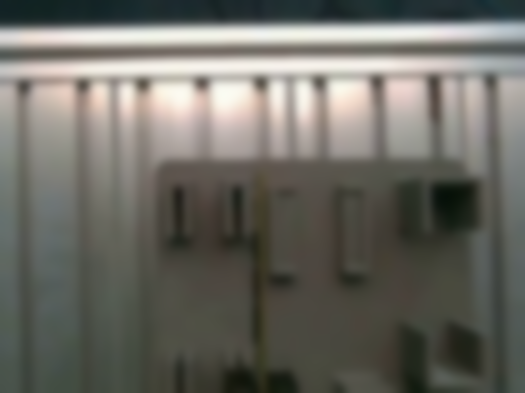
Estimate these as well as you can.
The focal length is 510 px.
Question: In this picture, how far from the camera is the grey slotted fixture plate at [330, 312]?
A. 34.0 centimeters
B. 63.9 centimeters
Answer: A.

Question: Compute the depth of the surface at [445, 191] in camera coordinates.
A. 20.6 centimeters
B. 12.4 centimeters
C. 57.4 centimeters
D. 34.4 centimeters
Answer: D.

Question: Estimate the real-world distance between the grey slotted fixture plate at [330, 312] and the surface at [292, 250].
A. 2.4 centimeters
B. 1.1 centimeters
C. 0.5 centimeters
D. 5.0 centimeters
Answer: D.

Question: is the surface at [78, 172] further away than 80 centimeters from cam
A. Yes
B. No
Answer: B.

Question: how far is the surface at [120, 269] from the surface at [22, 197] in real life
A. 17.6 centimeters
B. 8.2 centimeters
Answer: B.

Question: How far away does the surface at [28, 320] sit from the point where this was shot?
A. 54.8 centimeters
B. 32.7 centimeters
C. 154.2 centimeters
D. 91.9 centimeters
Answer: B.

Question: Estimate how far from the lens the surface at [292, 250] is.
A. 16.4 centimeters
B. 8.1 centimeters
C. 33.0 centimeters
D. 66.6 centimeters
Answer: C.

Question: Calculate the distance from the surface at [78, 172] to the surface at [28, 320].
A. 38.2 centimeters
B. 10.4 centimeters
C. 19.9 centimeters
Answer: B.

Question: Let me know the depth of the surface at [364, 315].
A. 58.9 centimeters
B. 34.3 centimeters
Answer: B.

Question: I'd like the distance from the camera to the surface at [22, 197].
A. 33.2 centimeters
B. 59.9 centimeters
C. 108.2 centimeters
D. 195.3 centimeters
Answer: A.

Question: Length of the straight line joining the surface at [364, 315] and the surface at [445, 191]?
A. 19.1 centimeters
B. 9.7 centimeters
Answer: B.

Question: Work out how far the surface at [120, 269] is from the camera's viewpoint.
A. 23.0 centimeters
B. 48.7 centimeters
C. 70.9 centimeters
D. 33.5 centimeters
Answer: D.

